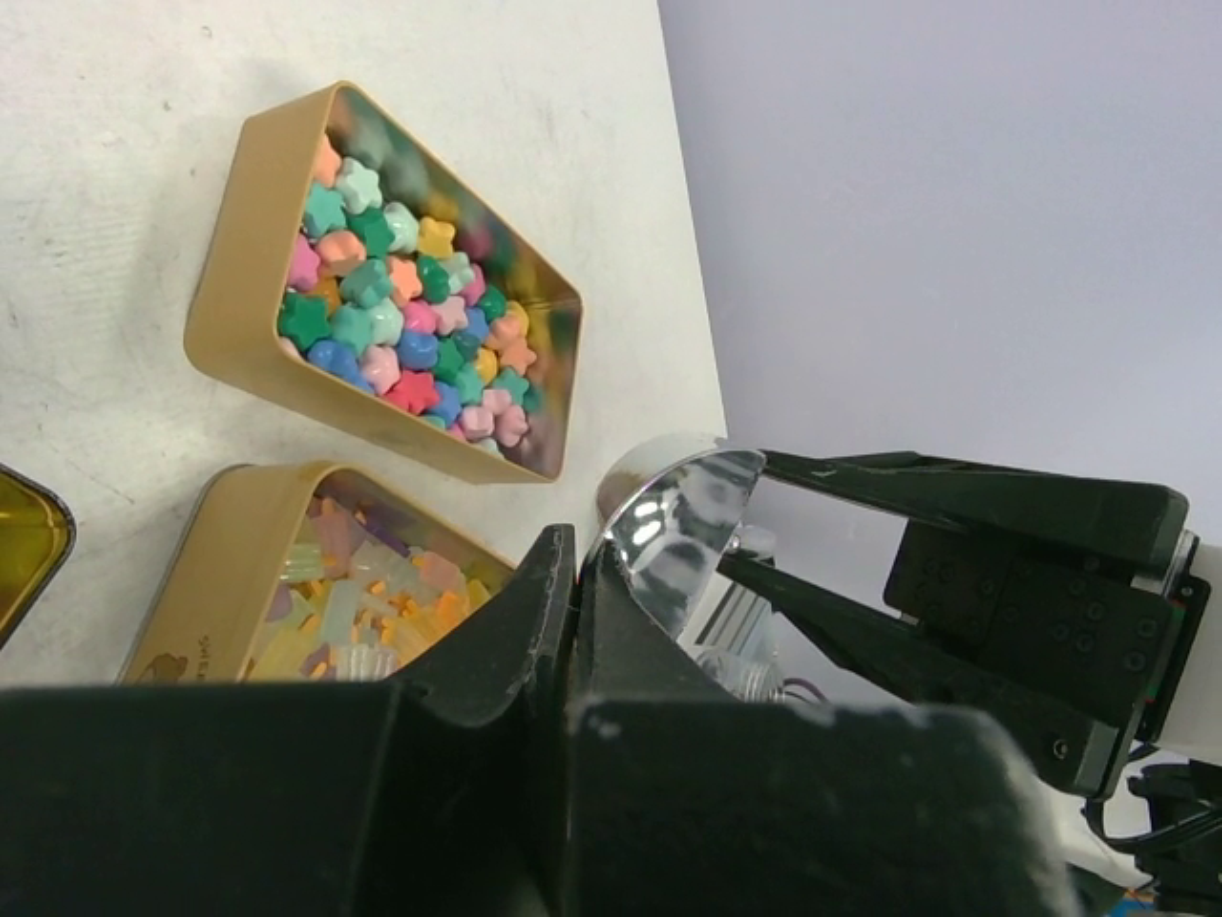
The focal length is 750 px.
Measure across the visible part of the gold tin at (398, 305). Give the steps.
Physical span ≈ 12.7 cm
Endpoints: (349, 430), (452, 173)
Span in pixels = √((452 − 349)² + (430 − 173)²) = 277 px
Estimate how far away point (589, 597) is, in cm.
10.7
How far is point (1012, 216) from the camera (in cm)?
63.1
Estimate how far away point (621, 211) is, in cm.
58.7
